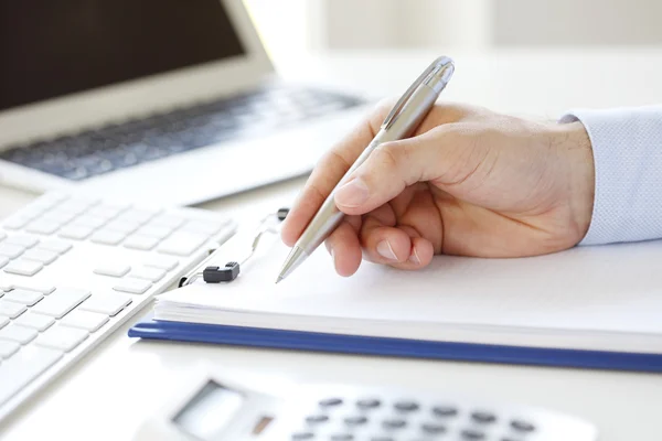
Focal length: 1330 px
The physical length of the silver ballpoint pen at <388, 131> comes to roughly 136 millimetres.
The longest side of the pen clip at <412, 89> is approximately 46 millimetres.
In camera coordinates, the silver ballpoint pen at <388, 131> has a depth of 636 millimetres.
